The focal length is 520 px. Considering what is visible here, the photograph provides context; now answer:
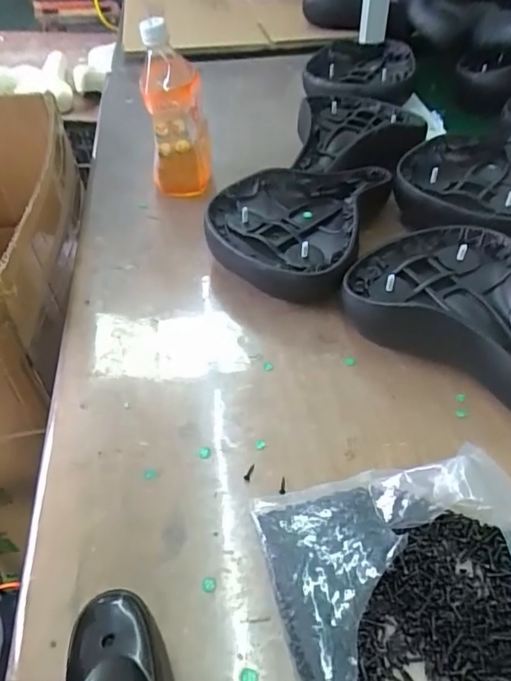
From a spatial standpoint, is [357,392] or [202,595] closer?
[202,595]

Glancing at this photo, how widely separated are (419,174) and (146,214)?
342 mm

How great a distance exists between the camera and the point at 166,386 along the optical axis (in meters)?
0.48

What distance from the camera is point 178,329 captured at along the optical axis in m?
0.53

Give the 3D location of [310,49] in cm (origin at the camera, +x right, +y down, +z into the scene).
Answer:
(9.9, -52.0, 92.3)

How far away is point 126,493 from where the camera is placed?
0.41m

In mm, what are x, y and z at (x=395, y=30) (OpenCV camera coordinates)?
(277, -616, 1027)

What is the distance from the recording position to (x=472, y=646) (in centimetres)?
32.4

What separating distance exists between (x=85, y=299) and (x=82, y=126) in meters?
0.95

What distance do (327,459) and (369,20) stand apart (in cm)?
107.5

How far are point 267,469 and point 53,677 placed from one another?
0.655 feet

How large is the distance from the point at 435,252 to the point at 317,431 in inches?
9.11

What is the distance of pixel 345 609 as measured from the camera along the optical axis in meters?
0.33

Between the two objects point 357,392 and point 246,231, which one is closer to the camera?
point 357,392

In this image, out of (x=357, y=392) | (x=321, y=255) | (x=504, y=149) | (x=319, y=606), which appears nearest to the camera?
(x=319, y=606)

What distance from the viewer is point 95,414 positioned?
1.512 ft

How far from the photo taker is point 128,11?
1.18 metres

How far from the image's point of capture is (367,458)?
42.9cm

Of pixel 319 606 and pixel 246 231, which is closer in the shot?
pixel 319 606

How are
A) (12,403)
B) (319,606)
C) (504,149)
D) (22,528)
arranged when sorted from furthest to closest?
(22,528)
(504,149)
(12,403)
(319,606)

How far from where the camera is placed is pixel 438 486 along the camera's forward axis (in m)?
0.37

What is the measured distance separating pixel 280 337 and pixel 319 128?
317 millimetres

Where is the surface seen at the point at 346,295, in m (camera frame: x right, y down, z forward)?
(0.084, -0.041, 0.479)
